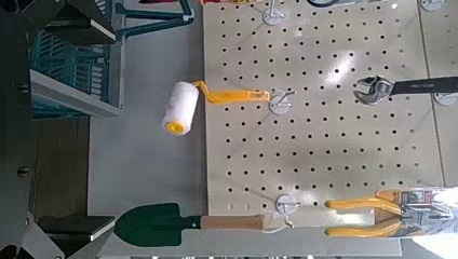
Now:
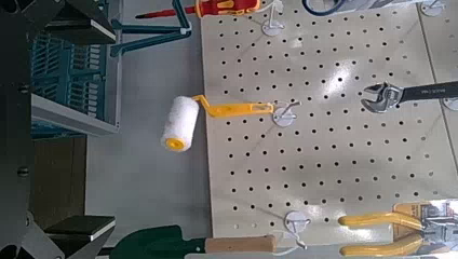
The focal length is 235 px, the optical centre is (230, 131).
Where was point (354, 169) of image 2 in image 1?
[344, 158]
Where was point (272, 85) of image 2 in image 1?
[271, 74]
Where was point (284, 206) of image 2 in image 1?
[276, 190]
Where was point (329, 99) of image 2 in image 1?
[325, 90]
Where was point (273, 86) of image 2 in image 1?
[272, 75]
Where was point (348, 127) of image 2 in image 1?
[341, 118]
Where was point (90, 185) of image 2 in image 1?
[93, 164]
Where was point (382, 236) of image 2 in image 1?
[366, 220]
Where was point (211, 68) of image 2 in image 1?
[211, 55]
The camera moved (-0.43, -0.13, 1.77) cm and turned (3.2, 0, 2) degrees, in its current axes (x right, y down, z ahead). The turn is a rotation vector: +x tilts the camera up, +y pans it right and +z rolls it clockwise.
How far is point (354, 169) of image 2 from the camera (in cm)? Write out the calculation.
Match in image 1: (344, 158)
Lens distortion: small
Corrected for the turn = (344, 158) rotated by (-3.2, 0, -2) degrees = (346, 167)
Parallax in x = 346 - 354 = -8 px, too small to triangulate
Depth ≈ 38.1 cm
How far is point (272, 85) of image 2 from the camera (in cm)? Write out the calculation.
Match in image 1: (271, 74)
Lens distortion: small
Corrected for the turn = (271, 74) rotated by (-3.2, 0, -2) degrees = (269, 86)
Parallax in x = 269 - 272 = -3 px, too small to triangulate
Depth ≈ 41.9 cm
